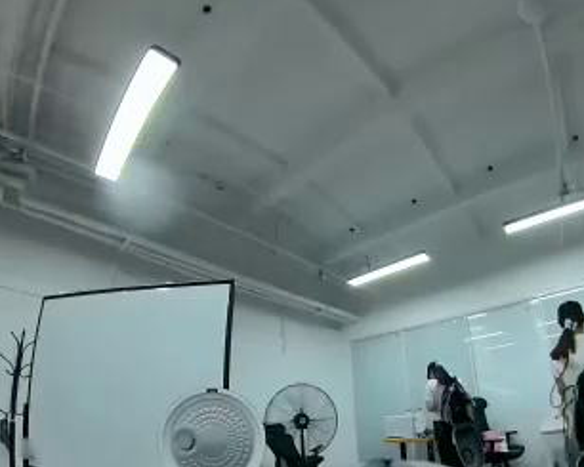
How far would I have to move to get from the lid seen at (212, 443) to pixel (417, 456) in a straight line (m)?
approx. 4.07 m
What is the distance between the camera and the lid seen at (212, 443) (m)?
approx. 0.60 m
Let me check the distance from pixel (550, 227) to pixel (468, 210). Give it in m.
approx. 1.28 m
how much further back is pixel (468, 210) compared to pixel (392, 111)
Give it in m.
approx. 0.80 m
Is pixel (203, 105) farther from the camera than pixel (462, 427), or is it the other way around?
pixel (203, 105)
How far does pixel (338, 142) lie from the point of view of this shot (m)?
approx. 3.08 m
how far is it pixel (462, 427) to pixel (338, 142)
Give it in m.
approx. 3.17 m
